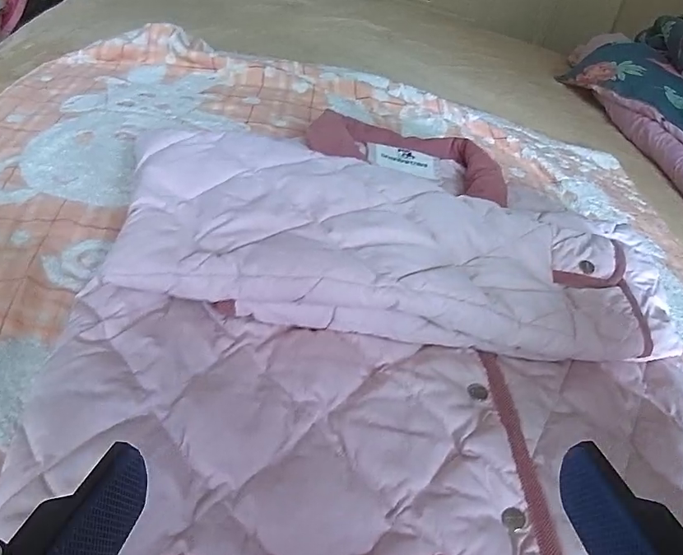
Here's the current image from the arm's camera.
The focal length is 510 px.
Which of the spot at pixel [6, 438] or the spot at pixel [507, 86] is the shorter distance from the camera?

the spot at pixel [6, 438]

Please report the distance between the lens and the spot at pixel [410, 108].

725 millimetres

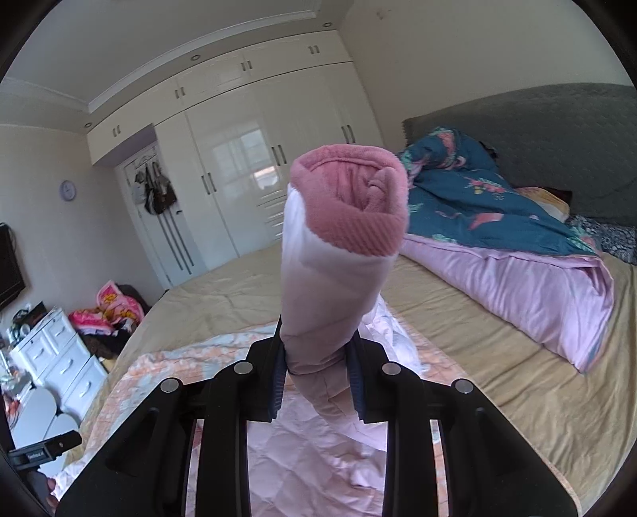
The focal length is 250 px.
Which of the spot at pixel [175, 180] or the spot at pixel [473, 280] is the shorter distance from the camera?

the spot at pixel [473, 280]

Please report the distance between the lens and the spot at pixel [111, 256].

2034 millimetres

